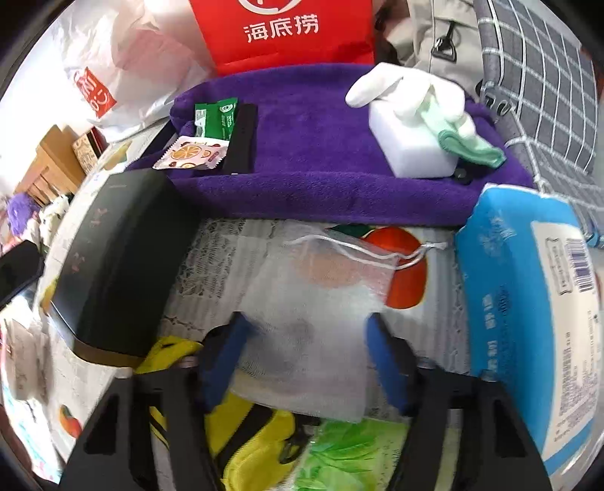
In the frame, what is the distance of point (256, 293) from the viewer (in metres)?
0.14

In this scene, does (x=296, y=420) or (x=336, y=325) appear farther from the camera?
(x=336, y=325)

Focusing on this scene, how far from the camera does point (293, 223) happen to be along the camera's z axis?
15.2 cm

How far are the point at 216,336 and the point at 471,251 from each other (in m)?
0.14

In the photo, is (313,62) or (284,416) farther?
(313,62)

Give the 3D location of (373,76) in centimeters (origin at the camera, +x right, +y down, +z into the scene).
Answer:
(5.7, -15.5, 15.0)

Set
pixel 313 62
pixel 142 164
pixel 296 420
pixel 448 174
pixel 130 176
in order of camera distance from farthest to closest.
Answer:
pixel 313 62 > pixel 142 164 > pixel 448 174 > pixel 130 176 > pixel 296 420

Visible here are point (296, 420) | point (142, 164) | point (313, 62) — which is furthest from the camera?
point (313, 62)

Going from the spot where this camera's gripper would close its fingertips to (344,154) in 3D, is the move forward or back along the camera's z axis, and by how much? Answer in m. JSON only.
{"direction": "forward", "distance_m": 0.042}

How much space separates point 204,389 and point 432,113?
199mm

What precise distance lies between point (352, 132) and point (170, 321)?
211mm

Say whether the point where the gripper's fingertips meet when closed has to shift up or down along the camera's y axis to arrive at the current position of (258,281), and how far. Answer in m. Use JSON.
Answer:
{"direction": "up", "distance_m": 0.021}

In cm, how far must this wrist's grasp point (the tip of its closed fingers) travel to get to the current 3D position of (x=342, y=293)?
2.5

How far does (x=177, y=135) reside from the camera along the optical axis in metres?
0.21

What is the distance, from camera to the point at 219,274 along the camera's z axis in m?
0.14

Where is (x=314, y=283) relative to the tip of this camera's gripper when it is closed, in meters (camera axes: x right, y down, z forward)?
(0.003, -0.021, 0.006)

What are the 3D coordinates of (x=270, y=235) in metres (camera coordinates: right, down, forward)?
(-0.024, -0.014, 0.151)

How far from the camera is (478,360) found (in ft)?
0.30

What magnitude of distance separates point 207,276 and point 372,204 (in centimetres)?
11.4

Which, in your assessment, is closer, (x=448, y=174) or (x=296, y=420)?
(x=296, y=420)

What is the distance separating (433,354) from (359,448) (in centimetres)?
6.6

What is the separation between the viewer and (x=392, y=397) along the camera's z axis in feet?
0.23

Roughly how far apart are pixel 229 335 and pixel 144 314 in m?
0.07

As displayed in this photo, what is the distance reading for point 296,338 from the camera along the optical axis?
123mm

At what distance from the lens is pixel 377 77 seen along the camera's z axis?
14.9 cm

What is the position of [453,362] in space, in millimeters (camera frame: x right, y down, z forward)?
(84, 60, 104)

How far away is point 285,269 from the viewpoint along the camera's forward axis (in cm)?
14.1
